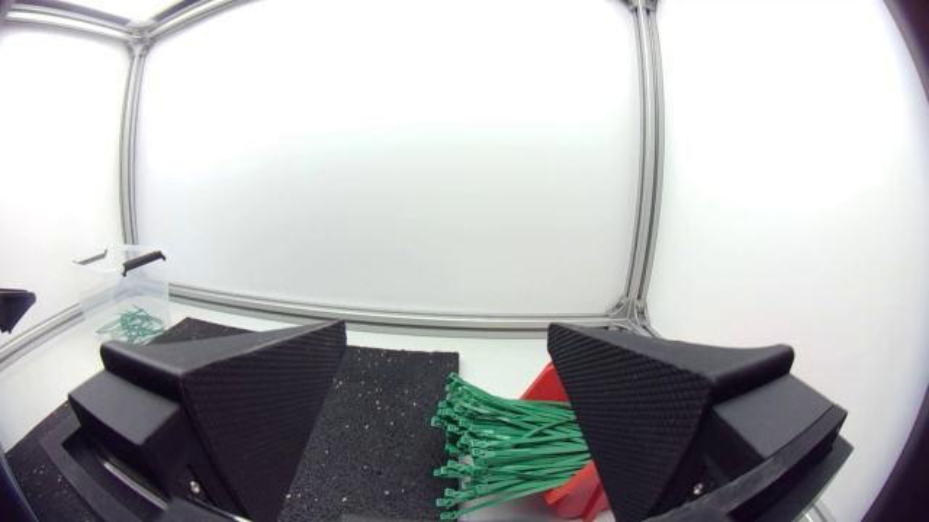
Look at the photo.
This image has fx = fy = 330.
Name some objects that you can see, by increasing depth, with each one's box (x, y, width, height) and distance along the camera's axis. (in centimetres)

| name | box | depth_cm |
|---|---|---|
| red plastic bin | [521, 362, 89, 160] | 20.9 |
| black rubber mat | [7, 319, 452, 203] | 31.1 |

